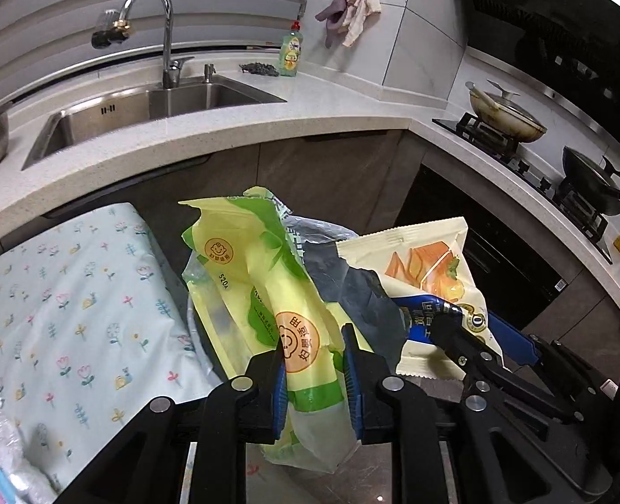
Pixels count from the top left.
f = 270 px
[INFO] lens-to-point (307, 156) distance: 22.9 in
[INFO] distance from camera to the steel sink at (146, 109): 25.0 in
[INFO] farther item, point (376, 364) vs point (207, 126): Point (207, 126)
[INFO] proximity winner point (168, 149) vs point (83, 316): Point (83, 316)
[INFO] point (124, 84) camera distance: 23.1 in
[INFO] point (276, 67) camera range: 32.5 in
